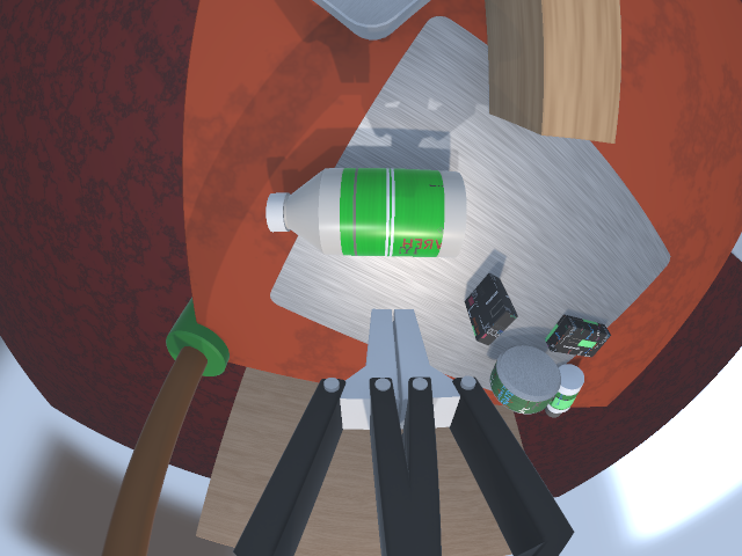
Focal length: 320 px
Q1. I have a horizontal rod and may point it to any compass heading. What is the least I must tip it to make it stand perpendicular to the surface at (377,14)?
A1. 90°

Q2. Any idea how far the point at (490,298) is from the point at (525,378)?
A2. 0.12 meters

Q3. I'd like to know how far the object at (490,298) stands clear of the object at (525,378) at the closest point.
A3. 0.07 meters

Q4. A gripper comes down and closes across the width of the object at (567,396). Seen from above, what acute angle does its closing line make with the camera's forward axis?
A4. 81°

